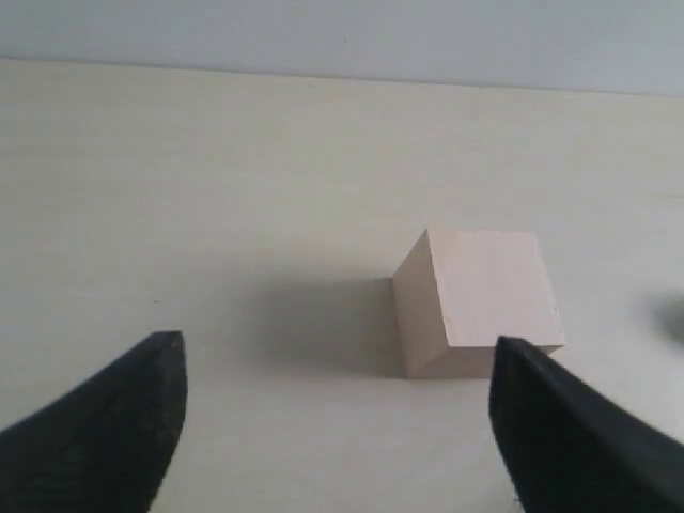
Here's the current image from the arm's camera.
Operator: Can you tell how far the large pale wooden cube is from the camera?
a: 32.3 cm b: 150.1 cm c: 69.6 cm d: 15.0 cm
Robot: a: 32.3 cm
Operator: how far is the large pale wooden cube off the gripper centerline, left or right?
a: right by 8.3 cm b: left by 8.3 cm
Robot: a: right by 8.3 cm
